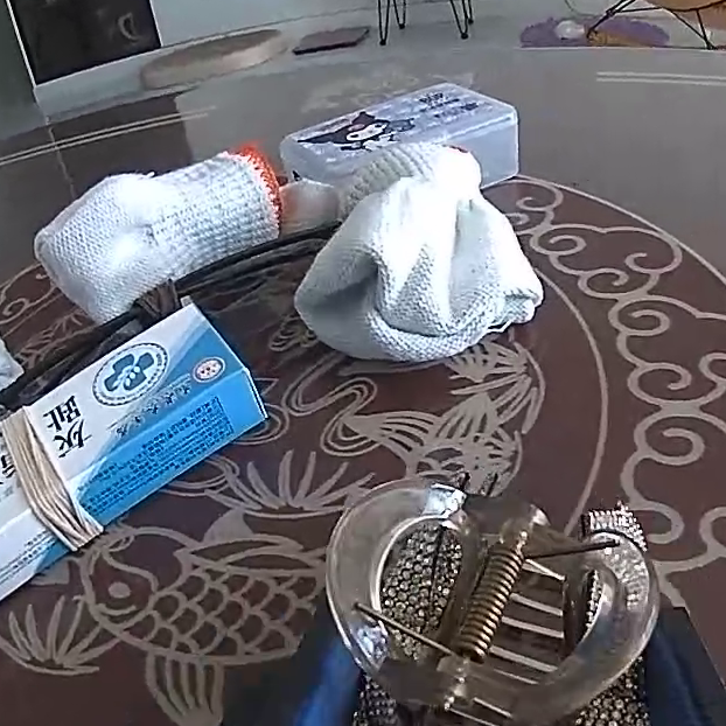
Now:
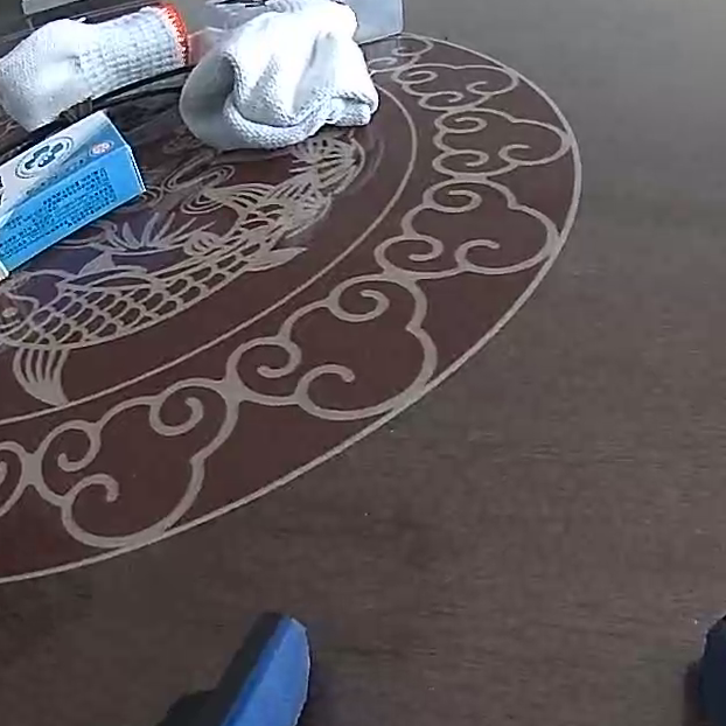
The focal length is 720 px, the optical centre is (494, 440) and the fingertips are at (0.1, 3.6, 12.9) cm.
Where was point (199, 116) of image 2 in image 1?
[323, 315]
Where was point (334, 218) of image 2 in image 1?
[534, 474]
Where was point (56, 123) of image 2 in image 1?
[133, 315]
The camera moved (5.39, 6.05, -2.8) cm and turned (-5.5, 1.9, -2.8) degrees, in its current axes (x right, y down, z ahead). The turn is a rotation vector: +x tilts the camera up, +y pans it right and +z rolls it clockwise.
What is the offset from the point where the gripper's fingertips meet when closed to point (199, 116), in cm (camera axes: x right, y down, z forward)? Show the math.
In image 1: (323, 315)
Lens distortion: too large to triangulate
Estimated depth ≈ 22.8 cm
Right of the camera ≈ -10.8 cm
Down from the camera ≈ -11.9 cm
Offset = (right, down, depth) - fingertips = (-10.8, -11.9, 22.8) - (0.1, 3.6, 12.9) = (-10.9, -15.5, 9.9) cm
Between the fingers? no
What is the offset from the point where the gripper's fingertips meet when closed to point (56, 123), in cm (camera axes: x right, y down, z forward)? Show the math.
In image 1: (133, 315)
Lens distortion: too large to triangulate
Estimated depth ≈ 22.6 cm
Right of the camera ≈ -17.4 cm
Down from the camera ≈ -12.6 cm
Offset = (right, down, depth) - fingertips = (-17.4, -12.6, 22.6) - (0.1, 3.6, 12.9) = (-17.5, -16.2, 9.7) cm
Between the fingers? no
